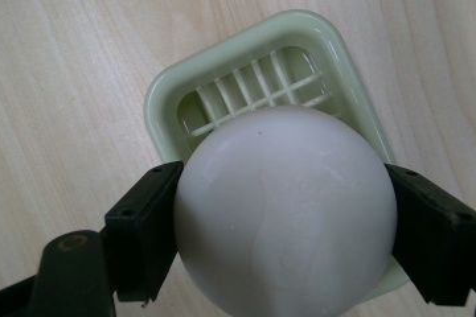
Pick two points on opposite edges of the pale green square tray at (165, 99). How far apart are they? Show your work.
Actual size ≈ 8.3 cm
Opposite edges: (151, 86), (363, 87)
Size in pixels = sqrt((363 - 151)^2 + (87 - 86)^2) = 212 px
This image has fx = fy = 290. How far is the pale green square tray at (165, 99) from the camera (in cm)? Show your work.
Distance = focal length * actual size / size in pixels = 290 * 8.3 / 212 = 11.4 cm
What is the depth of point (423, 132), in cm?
14.4
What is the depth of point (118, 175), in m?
0.152
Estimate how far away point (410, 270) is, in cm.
7.8
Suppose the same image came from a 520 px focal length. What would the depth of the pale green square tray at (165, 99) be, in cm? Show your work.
Distance = focal length * actual size / size in pixels = 520 * 8.3 / 212 = 20.4 cm
